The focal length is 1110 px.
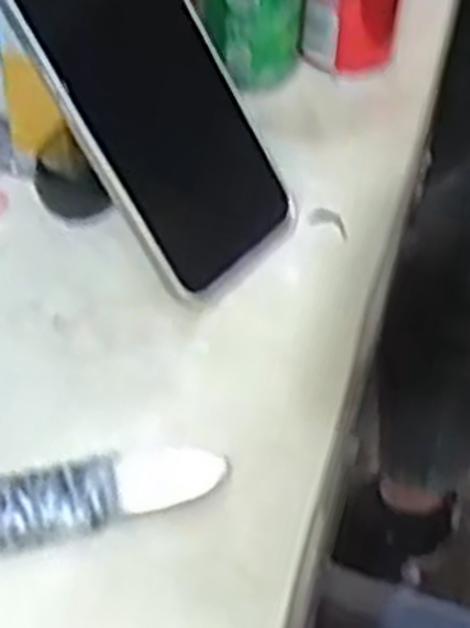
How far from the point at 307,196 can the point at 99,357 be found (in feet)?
0.429

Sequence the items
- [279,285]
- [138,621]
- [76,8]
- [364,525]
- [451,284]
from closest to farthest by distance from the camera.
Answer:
[138,621]
[76,8]
[279,285]
[451,284]
[364,525]

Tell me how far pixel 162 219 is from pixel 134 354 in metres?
0.059

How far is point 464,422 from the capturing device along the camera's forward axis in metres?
0.902

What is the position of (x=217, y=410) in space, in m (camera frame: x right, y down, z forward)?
(-0.007, 0.039, 0.457)

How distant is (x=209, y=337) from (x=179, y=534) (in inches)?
3.71

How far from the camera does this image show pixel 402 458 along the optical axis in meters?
0.986

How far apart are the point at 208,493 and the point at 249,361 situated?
0.224 ft

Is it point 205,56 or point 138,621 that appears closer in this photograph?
point 138,621

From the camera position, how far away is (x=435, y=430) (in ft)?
3.053

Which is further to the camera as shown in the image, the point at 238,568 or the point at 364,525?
the point at 364,525

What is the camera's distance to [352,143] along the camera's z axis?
565 millimetres

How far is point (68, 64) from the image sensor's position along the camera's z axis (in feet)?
1.487

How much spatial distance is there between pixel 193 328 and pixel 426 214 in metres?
0.412

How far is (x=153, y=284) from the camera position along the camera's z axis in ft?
1.633

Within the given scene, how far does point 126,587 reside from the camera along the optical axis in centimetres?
41.0

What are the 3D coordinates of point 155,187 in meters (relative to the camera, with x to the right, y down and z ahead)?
(-0.034, -0.055, 0.481)

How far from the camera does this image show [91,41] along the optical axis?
0.463 metres

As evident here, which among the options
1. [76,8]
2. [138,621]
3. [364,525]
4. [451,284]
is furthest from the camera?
[364,525]

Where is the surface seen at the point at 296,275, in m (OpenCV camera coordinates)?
(0.028, -0.018, 0.507)

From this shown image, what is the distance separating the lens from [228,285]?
0.493 m

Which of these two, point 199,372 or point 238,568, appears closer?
point 238,568

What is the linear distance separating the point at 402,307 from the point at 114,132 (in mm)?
416
